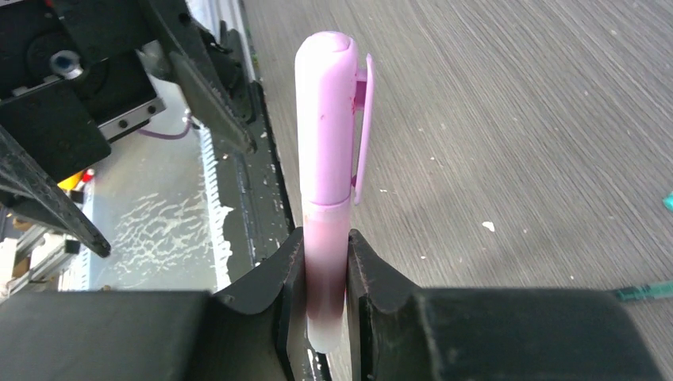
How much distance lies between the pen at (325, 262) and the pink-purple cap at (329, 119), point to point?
49 millimeters
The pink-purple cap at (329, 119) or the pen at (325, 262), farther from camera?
the pen
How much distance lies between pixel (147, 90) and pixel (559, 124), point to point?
313 millimeters
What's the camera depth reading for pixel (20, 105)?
170 millimeters
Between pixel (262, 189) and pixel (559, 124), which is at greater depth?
pixel (262, 189)
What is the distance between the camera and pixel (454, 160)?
319 millimeters
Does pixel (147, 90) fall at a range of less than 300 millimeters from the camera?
yes
